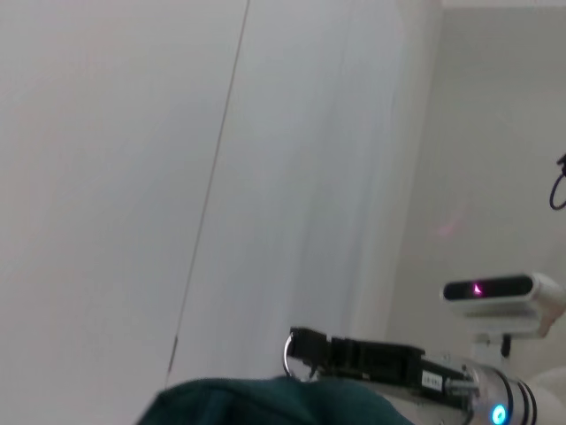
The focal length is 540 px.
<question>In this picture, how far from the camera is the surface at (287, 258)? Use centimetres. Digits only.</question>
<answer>94.8</answer>
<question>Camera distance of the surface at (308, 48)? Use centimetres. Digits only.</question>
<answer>90.4</answer>
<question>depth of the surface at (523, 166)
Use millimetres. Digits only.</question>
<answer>1599</answer>
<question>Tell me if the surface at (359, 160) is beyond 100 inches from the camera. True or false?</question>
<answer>False.</answer>
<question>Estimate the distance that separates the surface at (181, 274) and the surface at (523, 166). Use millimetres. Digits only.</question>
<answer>1269</answer>
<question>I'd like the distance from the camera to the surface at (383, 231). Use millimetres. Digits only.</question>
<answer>1457</answer>
